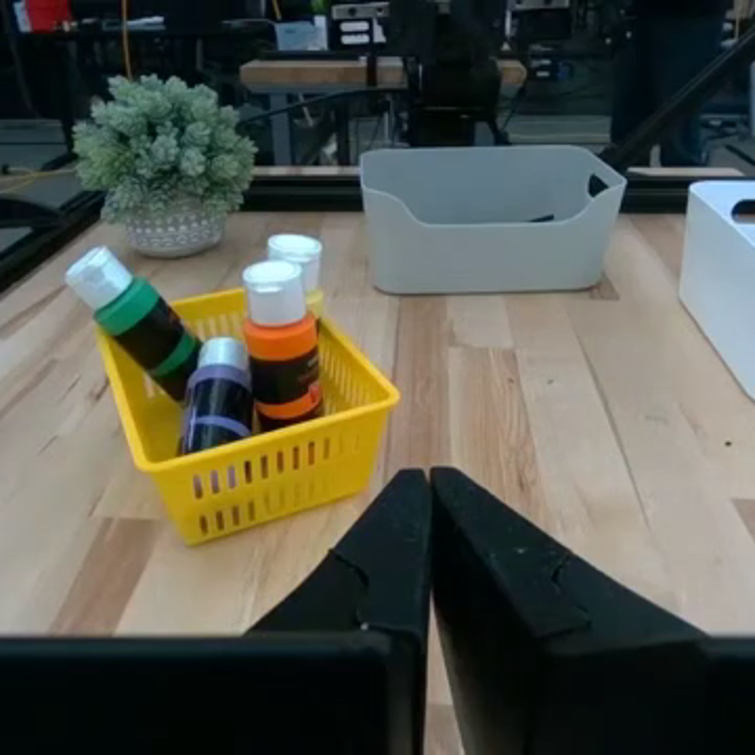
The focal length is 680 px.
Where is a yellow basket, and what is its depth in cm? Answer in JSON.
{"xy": [246, 483], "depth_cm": 28.4}
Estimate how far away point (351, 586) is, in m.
0.067
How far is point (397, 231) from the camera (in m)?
0.495
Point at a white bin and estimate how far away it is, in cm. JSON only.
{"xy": [456, 200], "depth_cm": 61.1}
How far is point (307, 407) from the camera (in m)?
0.325
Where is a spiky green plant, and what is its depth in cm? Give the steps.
Location: (162, 147)
Edges: (78, 153), (241, 138)
Span in pixels = sqrt((241 - 78)^2 + (153 - 138)^2) = 164 px
True span ≈ 13.1 cm
Distance from the camera = focal length * true span / span in pixels = 680 * 13.1 / 164 = 54.3 cm
